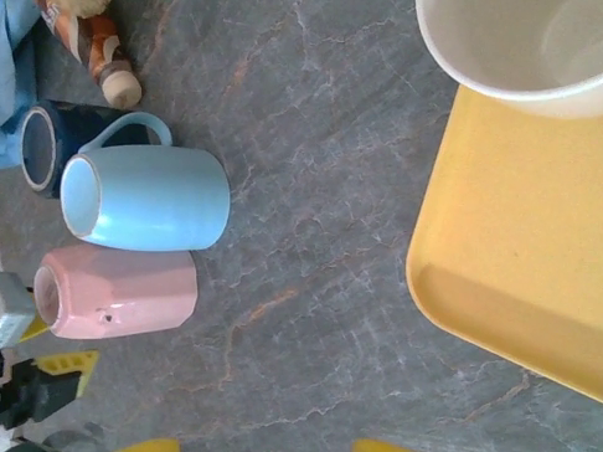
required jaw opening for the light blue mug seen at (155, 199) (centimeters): 12.0
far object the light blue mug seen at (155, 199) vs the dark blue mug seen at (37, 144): dark blue mug
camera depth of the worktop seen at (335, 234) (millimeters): 316
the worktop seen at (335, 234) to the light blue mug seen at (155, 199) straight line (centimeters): 12.6
